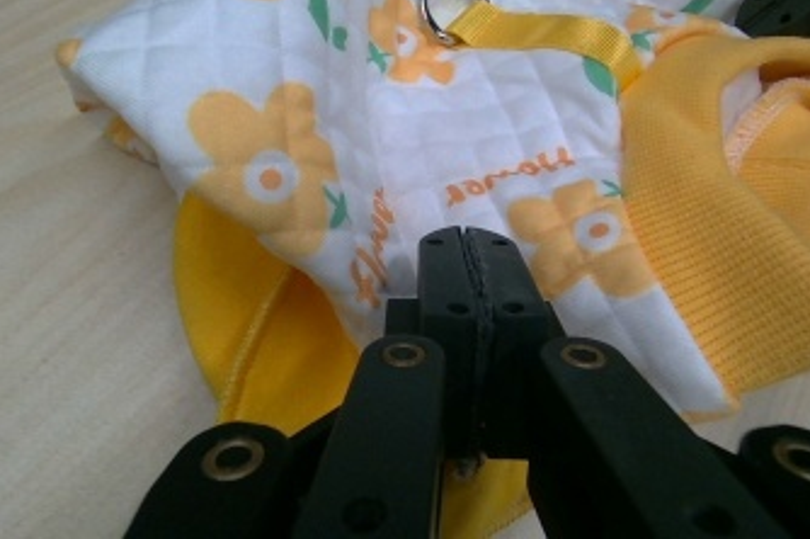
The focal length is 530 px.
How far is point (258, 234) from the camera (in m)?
0.084
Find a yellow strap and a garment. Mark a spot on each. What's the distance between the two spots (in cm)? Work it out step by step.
Yellow strap: at (486, 27), depth ≈ 14.2 cm
Garment: at (340, 137), depth ≈ 9.9 cm
Gap across the image ≈ 5.1 cm
Depth gap = 14.2 - 9.9 = 4.3 cm
Straight-line distance = sqrt(gap across the image^2 + depth gap^2) = sqrt(5.1^2 + 4.3^2) = 6.7 cm
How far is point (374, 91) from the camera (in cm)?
12.6
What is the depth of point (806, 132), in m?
0.119
